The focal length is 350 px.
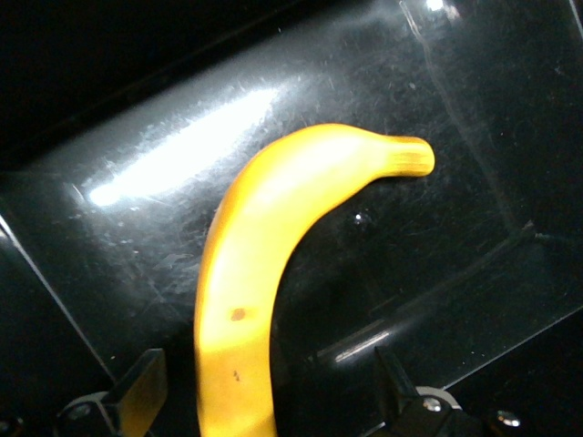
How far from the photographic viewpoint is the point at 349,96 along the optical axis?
17.4 cm

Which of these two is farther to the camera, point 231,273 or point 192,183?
point 192,183

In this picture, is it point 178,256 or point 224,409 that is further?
point 178,256

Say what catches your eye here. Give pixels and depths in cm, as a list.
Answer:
- banana [264,272]: 14.3 cm
- box floor [181,145]: 16.7 cm

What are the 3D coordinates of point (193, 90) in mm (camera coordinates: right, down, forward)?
(-47, -62, 164)

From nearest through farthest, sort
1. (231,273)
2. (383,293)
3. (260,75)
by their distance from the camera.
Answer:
(231,273)
(260,75)
(383,293)

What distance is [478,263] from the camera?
0.20 meters

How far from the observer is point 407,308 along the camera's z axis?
0.19m

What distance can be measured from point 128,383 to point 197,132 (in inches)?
4.30

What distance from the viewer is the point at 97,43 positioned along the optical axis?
0.405 ft

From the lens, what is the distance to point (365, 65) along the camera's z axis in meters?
0.17

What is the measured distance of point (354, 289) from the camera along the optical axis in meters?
0.19

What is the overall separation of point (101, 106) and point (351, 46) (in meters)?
0.12

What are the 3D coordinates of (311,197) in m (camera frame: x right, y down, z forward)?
(0.007, -0.010, 0.143)

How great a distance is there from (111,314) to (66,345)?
0.02 metres

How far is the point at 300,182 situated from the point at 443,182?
89mm

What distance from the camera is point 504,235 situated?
19.4cm

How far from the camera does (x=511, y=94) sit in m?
0.18
